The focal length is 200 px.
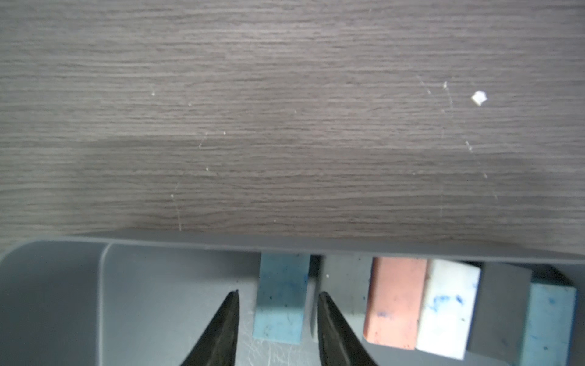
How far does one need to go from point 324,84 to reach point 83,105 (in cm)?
13.1

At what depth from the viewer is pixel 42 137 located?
11.3 cm

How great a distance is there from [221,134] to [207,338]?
0.278ft

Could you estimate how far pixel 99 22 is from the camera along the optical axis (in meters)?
0.11

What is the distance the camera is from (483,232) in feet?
0.36

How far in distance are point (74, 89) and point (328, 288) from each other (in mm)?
166

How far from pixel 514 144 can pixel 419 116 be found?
2.06 inches

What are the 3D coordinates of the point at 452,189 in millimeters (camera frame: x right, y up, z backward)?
(91, -3, -110)

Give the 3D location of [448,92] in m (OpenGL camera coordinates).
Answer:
(0.088, 0.045, -0.109)

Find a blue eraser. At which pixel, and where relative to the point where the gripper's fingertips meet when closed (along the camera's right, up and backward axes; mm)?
[280, 304], offset (-3, -4, -6)

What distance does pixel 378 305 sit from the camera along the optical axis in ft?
0.33

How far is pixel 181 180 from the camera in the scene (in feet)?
0.37

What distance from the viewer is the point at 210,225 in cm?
11.2

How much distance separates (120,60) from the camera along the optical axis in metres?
0.11

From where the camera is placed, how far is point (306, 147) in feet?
0.36

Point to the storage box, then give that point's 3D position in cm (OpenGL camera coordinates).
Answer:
(158,301), at (-6.9, -6.0, -11.3)
